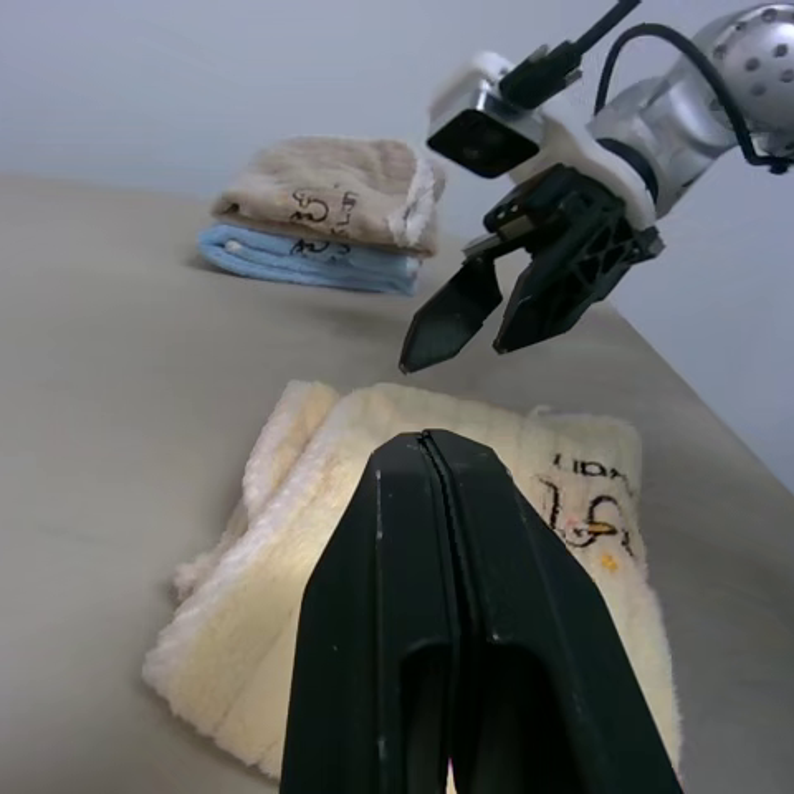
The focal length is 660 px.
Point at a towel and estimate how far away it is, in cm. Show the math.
Location: (311, 189)
Opposite edges: (240, 174), (435, 202)
Apparent size = sqrt((435 - 240)**2 + (202 - 174)**2) = 197 px
Physical size ~ 13.6 cm
Depth = focal length * physical size / apparent size = 660 * 13.6 / 197 = 45.6 cm
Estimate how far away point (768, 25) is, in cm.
28.0
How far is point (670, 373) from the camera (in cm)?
40.4
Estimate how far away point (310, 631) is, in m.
0.063
